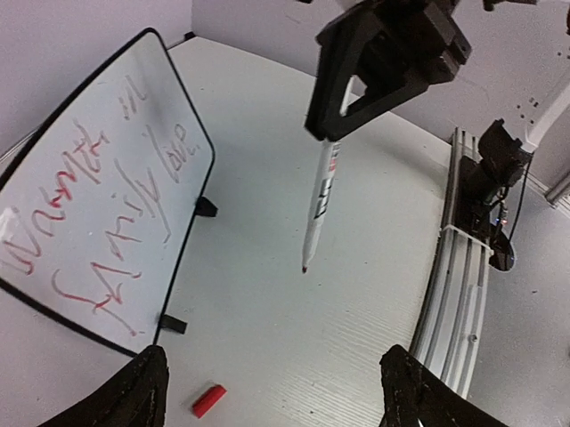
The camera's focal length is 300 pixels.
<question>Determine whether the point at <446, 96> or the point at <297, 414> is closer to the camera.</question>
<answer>point at <297, 414></answer>
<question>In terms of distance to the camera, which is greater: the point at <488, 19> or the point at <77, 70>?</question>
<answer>point at <77, 70></answer>
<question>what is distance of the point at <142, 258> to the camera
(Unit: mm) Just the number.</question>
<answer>268</answer>
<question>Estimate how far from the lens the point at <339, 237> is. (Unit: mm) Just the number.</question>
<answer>401</answer>
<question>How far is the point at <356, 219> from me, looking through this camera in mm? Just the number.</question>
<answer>425</answer>
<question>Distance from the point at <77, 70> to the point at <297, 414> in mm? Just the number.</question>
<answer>709</answer>
